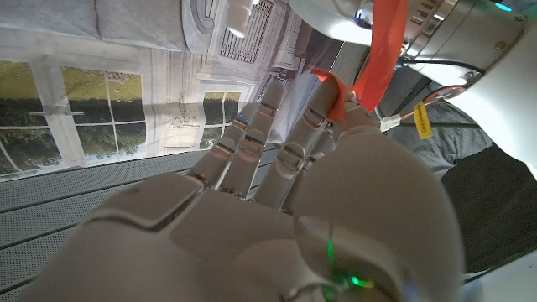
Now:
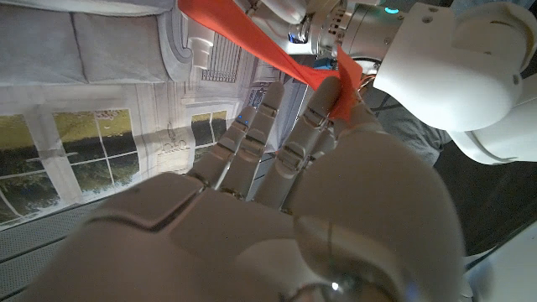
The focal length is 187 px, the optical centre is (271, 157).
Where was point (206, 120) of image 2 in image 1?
[219, 99]
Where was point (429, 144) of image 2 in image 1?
[443, 157]
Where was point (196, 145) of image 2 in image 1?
[206, 124]
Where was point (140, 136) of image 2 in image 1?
[150, 105]
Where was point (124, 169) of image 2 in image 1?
[130, 138]
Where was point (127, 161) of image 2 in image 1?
[134, 130]
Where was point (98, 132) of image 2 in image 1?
[107, 95]
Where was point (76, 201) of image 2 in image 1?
[78, 164]
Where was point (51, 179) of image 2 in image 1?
[54, 137]
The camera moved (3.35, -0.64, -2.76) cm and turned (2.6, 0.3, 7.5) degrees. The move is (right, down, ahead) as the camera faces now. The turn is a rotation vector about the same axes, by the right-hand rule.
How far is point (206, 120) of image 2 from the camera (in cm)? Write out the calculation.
In image 1: (219, 99)
Lens distortion: small
With the camera's turn undone = (219, 99) rotated by (-2.6, -0.3, -7.5) degrees = (212, 115)
Disparity in x = 212 - 206 = 6 px, too small to triangulate
Depth ≈ 74.5 cm
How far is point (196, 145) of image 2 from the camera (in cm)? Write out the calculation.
In image 1: (206, 124)
Lens distortion: small
With the camera's turn undone = (206, 124) rotated by (-2.6, -0.3, -7.5) degrees = (202, 141)
Disparity in x = 202 - 196 = 6 px, too small to triangulate
Depth ≈ 72.9 cm
